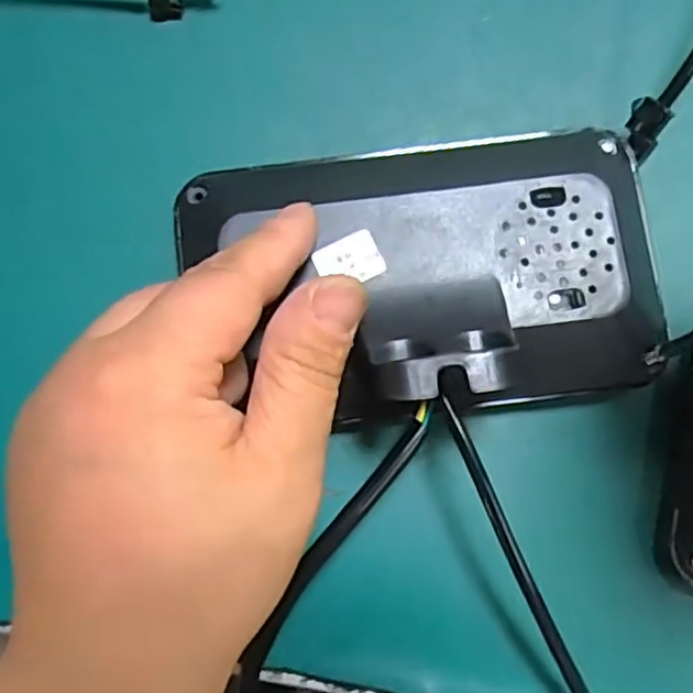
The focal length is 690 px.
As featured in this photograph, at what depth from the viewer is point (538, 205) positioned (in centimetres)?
21.9

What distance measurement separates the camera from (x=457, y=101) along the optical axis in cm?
25.8

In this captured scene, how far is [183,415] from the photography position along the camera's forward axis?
0.158 metres

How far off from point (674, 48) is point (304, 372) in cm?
18.4

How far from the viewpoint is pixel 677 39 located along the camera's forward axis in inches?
9.70

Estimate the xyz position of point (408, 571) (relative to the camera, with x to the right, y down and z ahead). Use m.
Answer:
(0.021, 0.076, 0.231)

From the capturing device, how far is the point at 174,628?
14.9cm

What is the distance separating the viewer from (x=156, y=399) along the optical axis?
0.512 ft

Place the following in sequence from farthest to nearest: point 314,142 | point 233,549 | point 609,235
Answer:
point 314,142, point 609,235, point 233,549

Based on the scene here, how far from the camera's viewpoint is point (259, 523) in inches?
6.37

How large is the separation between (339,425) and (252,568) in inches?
3.05

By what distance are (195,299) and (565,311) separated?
0.114 metres

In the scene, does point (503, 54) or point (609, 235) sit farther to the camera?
point (503, 54)

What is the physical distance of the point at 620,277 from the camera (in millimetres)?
216

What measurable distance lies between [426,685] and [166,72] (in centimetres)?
24.6

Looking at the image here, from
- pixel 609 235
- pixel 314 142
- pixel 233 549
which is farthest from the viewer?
pixel 314 142

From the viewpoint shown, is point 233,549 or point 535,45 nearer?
point 233,549

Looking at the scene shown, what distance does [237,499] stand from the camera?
0.520ft

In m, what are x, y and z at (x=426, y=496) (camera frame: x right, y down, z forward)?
(0.027, 0.051, 0.233)

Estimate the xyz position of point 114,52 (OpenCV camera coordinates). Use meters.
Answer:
(-0.092, -0.117, 0.272)

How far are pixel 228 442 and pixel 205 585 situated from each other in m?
0.033

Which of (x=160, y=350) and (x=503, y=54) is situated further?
(x=503, y=54)
